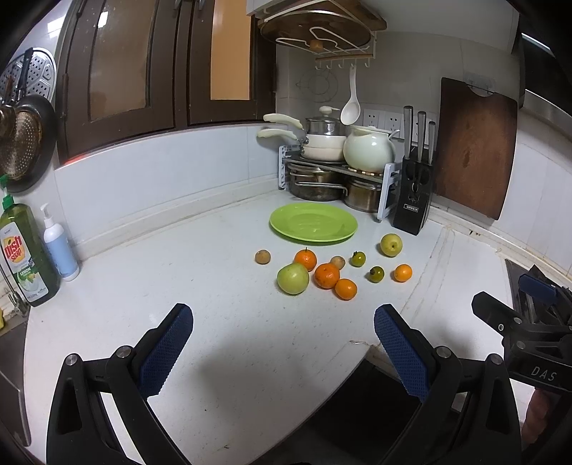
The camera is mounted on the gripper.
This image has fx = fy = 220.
Q1. is the green apple near (292,278) less than 100 millimetres across
A1. yes

Q2. To get to the green apple near (292,278) in this view, which way must the yellow apple near (391,244) slide, left or right?
A2. left

Q3. Given the location of the yellow apple near (391,244), what camera-frame translation (left/right, up/down, forward/back) would bring the bare green plate near (314,223) to it? Report lengths in millimeters. Count right and down and forward as positive.
A3. [147, 53, -144]

Q4. The bare green plate near (314,223) is where the green apple near (292,278) needs to go. Does it have to move closer to the camera or farther from the camera?
A4. farther

